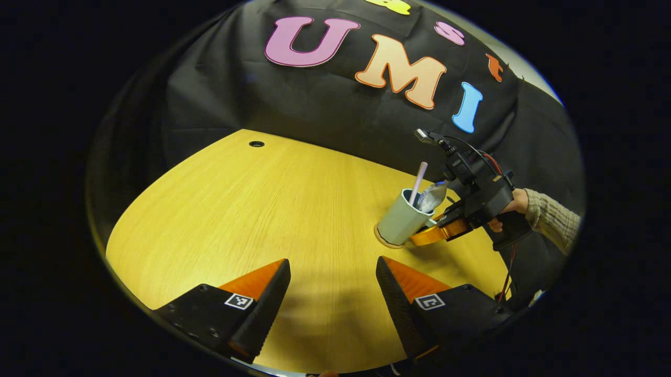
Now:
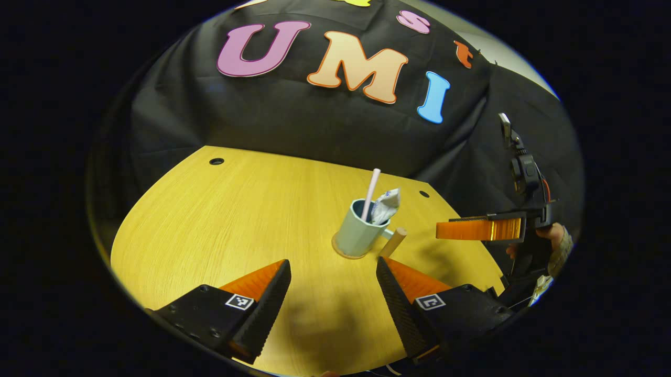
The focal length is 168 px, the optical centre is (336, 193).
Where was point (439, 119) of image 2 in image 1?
[471, 129]
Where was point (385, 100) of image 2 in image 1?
[424, 105]
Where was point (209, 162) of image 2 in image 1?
[249, 144]
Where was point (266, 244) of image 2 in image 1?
[310, 227]
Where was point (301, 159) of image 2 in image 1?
[339, 153]
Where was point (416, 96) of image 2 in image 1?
[452, 104]
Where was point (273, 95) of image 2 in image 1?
[320, 88]
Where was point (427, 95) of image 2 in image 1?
[462, 104]
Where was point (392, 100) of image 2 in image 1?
[430, 106]
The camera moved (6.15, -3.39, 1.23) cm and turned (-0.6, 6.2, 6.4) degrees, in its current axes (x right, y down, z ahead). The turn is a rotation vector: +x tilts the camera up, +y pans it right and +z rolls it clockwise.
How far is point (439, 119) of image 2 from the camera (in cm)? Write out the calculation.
In image 1: (471, 129)
Lens distortion: too large to triangulate
Depth by eye ≈ 60.6 cm
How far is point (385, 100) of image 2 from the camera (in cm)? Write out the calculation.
In image 1: (424, 105)
Lens distortion: too large to triangulate
Depth by eye ≈ 53.4 cm
